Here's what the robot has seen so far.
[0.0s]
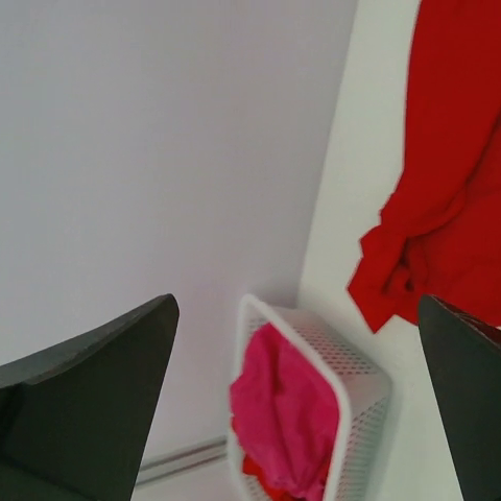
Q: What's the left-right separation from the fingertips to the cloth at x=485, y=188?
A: Right: 16.9 centimetres.
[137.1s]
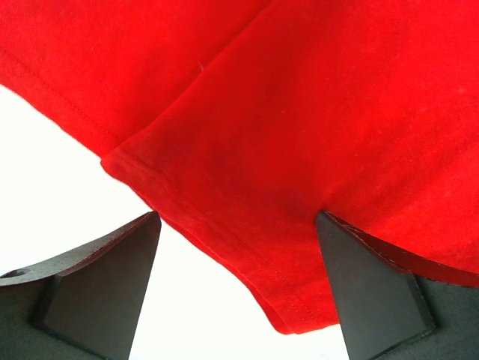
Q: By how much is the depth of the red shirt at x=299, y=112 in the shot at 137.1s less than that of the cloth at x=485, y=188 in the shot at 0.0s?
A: 25.4 centimetres.
